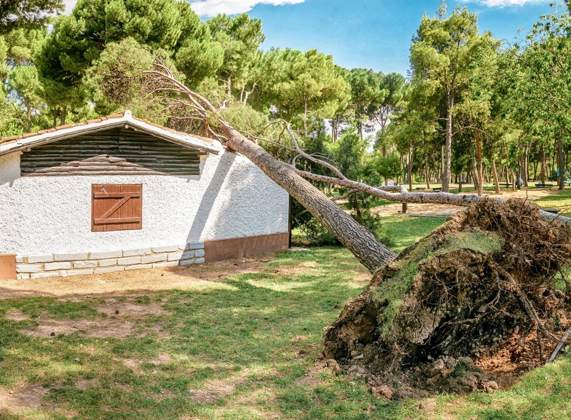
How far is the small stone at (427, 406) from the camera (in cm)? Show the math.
Opposite edges: (418, 404), (435, 407)
Real size ≈ 15.7 cm
Apparent size = sqrt((435 - 418)^2 + (407 - 404)^2) = 17 px
Focal length ≈ 470 px
Depth = focal length * real size / apparent size = 470 * 15.7 / 17 = 434.1 cm
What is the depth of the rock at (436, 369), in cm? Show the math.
Opposite edges: (426, 374), (445, 365)
Real size ≈ 21.6 cm
Apparent size = sqrt((445 - 426)^2 + (374 - 365)^2) = 21 px
Depth = focal length * real size / apparent size = 470 * 21.6 / 21 = 483.4 cm
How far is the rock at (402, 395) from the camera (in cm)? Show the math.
Opposite edges: (392, 394), (413, 394)
Real size ≈ 20.0 cm
Apparent size = 413 - 392 = 21 px
Depth = focal length * real size / apparent size = 470 * 20.0 / 21 = 447.6 cm
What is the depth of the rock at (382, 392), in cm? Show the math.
Opposite edges: (370, 388), (393, 396)
Real size ≈ 23.8 cm
Apparent size = sqrt((393 - 370)^2 + (396 - 388)^2) = 24 px
Depth = focal length * real size / apparent size = 470 * 23.8 / 24 = 466.1 cm
